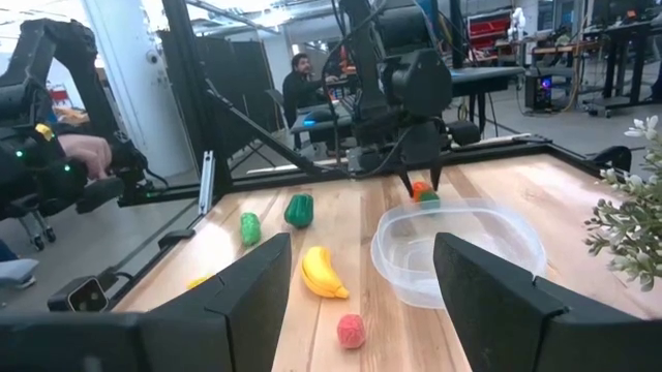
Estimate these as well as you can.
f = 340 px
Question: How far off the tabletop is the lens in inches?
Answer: 10.0 inches

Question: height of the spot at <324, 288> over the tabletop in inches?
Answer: 0.7 inches

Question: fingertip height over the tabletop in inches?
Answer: 7.7 inches

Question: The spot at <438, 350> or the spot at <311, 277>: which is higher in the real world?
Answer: The spot at <311, 277>

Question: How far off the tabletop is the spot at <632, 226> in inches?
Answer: 5.3 inches

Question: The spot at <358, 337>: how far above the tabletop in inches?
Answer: 0.7 inches

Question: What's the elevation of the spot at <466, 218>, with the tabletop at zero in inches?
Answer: 1.0 inches

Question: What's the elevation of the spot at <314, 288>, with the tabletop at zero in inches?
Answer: 0.6 inches

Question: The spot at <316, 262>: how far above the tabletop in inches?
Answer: 1.2 inches

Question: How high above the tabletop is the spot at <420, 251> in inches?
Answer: 0.0 inches

